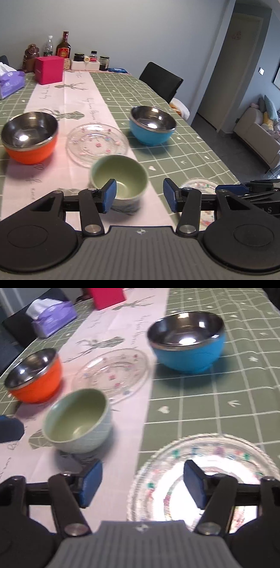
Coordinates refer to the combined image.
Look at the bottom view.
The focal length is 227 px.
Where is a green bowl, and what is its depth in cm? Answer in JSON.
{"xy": [79, 421], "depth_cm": 32.9}
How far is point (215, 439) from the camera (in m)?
0.248
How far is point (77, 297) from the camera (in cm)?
102.2
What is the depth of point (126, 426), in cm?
32.2
